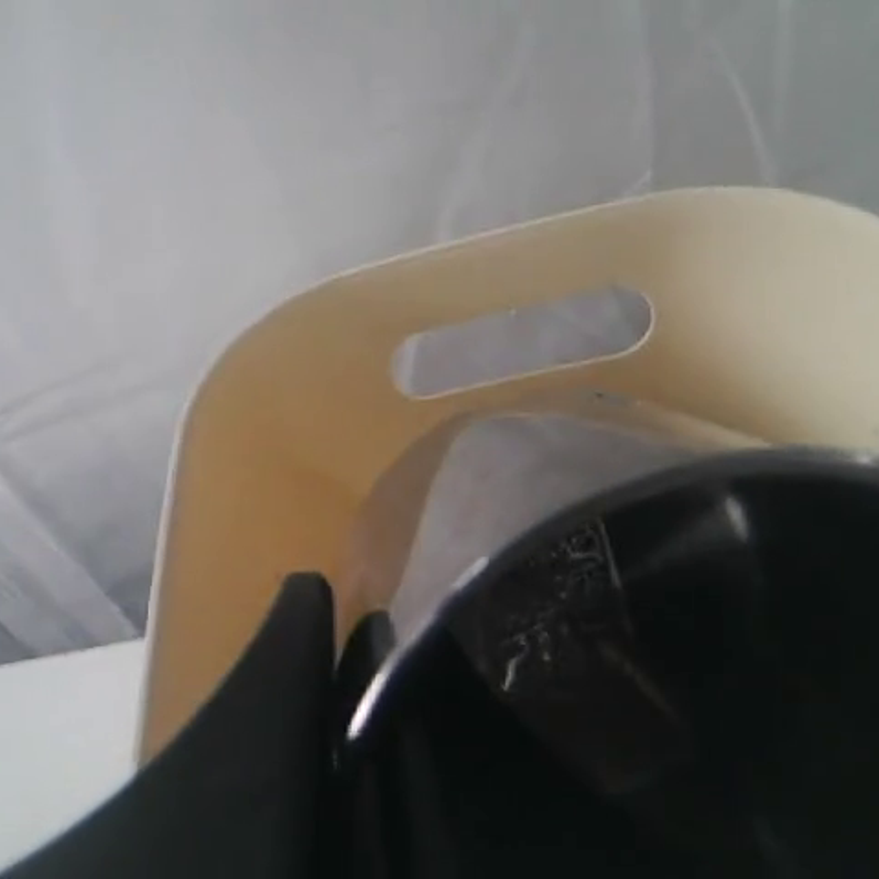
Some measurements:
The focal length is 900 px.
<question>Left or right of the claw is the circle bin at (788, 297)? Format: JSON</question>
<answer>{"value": "right"}</answer>
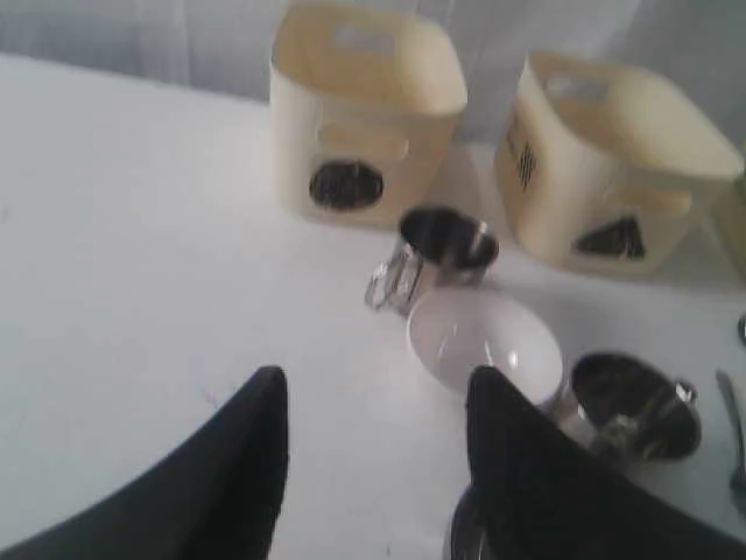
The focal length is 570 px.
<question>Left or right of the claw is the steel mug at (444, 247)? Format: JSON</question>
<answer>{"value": "right"}</answer>
